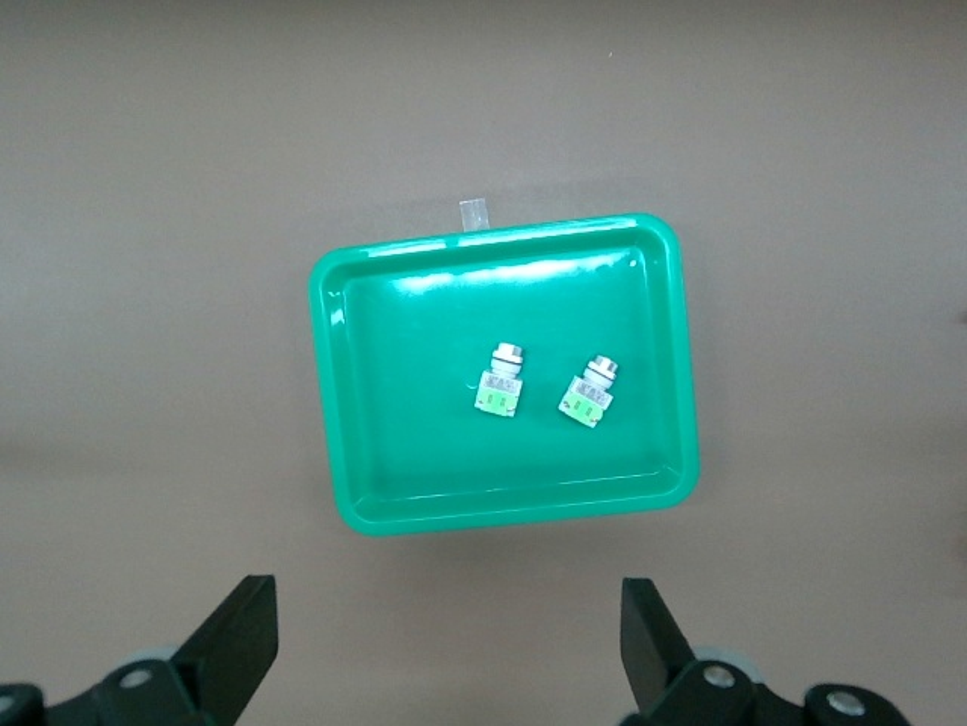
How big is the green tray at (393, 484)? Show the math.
Physical size ≈ 33.1 cm
Edges: (321, 397), (689, 357)
Size in the image = √((689 - 321)² + (397 - 357)²) = 370 px
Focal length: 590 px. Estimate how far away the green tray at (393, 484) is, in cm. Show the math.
Depth = focal length × physical size / size in the image = 590 × 33.1 / 370 = 52.8 cm
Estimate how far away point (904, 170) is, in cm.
52.5
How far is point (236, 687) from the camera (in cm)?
12.6
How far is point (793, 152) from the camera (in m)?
0.528
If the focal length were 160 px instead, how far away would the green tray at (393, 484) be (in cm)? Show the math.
Depth = focal length × physical size / size in the image = 160 × 33.1 / 370 = 14.3 cm
